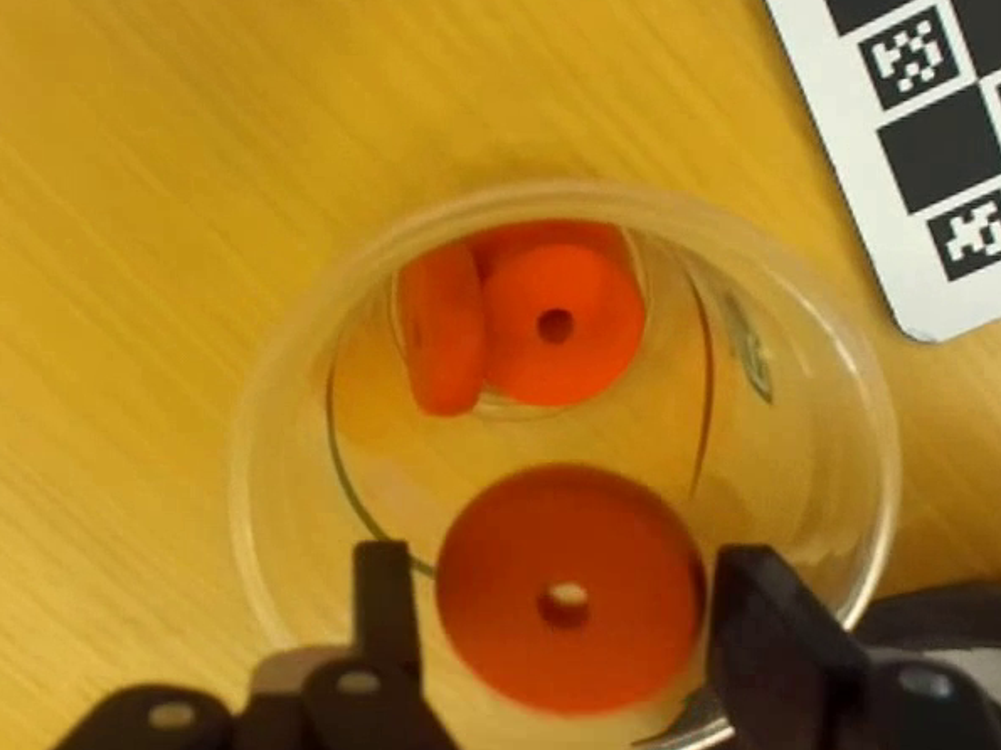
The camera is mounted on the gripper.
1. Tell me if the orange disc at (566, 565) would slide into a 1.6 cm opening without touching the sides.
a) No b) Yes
a) No
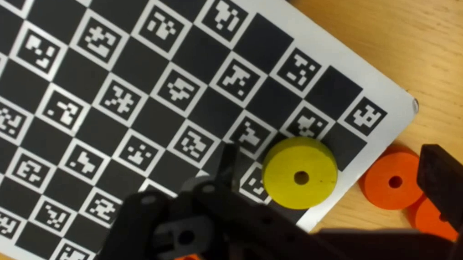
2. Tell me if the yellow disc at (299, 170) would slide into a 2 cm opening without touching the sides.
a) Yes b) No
b) No
